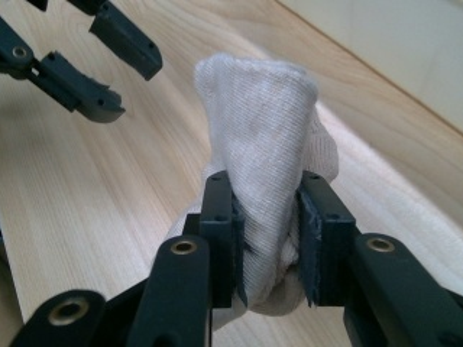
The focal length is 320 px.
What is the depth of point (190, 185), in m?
0.203
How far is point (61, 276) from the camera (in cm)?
19.7
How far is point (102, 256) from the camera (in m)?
0.197
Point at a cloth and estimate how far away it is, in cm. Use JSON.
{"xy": [272, 142], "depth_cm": 8.0}
